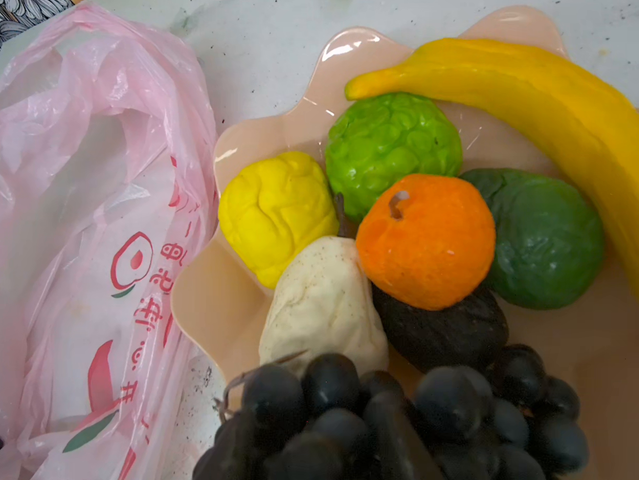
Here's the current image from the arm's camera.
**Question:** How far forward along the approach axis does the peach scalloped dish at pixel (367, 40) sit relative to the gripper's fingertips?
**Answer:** 17.6 centimetres ahead.

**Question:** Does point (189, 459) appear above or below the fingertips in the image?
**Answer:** Point (189, 459) appears below the fingertips in the image.

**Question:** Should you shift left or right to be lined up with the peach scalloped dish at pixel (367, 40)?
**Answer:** Right.

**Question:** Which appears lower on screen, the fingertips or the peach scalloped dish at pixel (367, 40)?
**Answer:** In the picture, the fingertips appear lower than the peach scalloped dish at pixel (367, 40).

